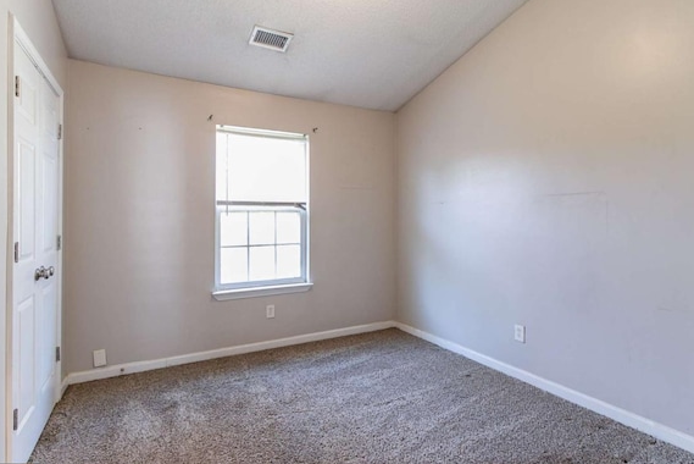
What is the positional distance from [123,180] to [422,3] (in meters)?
2.48

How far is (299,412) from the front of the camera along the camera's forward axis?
2.43 m

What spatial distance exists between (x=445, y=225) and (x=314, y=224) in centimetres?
121

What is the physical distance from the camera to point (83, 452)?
202 cm

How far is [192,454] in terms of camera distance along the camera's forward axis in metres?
2.00

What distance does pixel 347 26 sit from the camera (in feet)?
9.23

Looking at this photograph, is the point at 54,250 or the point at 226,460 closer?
the point at 226,460

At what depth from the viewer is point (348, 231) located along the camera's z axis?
155 inches

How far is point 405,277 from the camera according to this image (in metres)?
4.10

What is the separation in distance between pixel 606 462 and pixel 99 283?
3.29m

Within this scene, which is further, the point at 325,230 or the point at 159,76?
the point at 325,230

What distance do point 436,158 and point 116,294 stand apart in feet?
9.34

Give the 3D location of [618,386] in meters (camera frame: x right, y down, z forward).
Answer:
(1.60, 0.91, 2.32)

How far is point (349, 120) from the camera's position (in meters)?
3.91

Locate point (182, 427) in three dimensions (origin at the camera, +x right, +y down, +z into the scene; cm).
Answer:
(-92, 110, 225)

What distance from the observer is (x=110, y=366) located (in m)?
2.94

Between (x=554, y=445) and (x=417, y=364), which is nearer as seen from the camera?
(x=554, y=445)

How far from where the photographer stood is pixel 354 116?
155 inches

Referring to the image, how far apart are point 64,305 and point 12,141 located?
1530 mm

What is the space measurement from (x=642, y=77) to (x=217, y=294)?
3261mm

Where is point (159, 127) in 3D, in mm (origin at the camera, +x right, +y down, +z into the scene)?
(-1447, -807, 3072)

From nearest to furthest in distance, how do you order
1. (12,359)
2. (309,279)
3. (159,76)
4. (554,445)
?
(12,359), (554,445), (159,76), (309,279)

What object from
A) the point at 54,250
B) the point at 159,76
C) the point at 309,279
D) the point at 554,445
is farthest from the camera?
the point at 309,279
